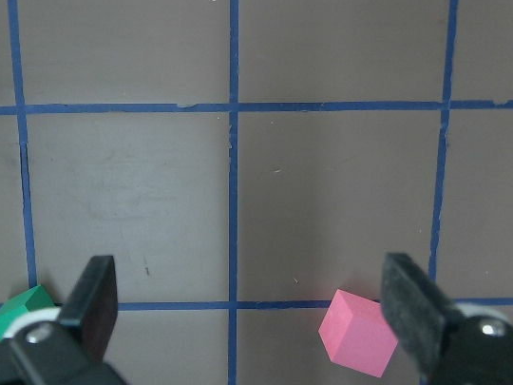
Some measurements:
Would you mind estimating how wide the pink cube seen at (359, 341) is?
a: 15.5 cm
b: 8.0 cm
Answer:
b
The green cube seen at (32, 299) — depth?
a: 25.9 cm
b: 183.1 cm
c: 95.4 cm
d: 49.7 cm
Answer:
d
